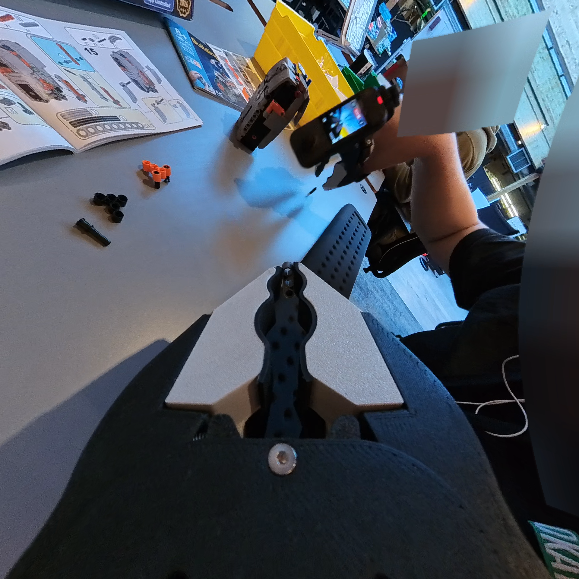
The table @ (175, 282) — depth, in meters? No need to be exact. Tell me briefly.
In camera coordinates, the table @ (175, 282) has a depth of 0.22 m.
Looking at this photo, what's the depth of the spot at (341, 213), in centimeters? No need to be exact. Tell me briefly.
The camera sees the spot at (341, 213) at a depth of 51 cm.
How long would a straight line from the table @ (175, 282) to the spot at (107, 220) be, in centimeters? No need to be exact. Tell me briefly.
Measured in 3D, the distance from the table @ (175, 282) to the spot at (107, 220) is 7 cm.
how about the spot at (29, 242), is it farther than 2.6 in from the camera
Yep.
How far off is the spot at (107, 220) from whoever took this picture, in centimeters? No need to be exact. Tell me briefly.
Along the camera's viewing axis, the spot at (107, 220) is 20 cm out.
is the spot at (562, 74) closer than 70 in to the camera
Nope.
